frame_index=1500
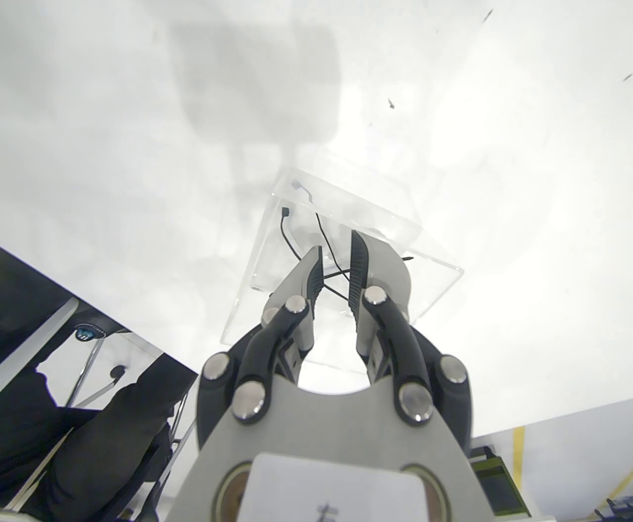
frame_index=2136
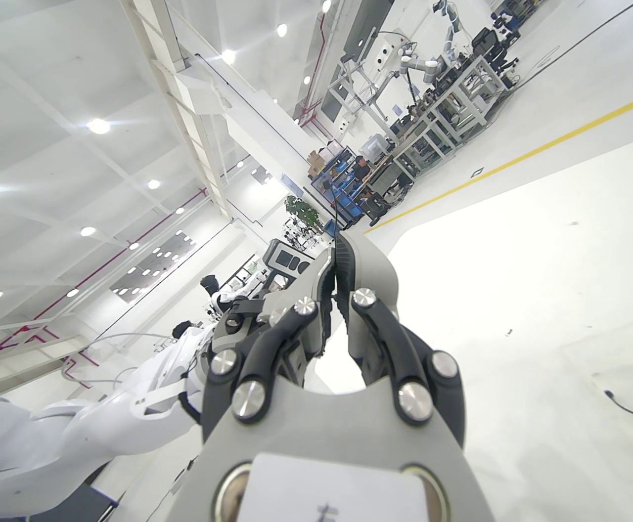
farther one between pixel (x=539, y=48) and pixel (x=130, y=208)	pixel (x=130, y=208)
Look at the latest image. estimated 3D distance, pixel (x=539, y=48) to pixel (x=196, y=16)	5753 mm
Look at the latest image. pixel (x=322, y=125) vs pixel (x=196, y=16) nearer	pixel (x=196, y=16)
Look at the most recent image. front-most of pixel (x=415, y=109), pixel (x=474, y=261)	pixel (x=474, y=261)
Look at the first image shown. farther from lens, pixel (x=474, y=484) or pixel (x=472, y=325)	pixel (x=472, y=325)
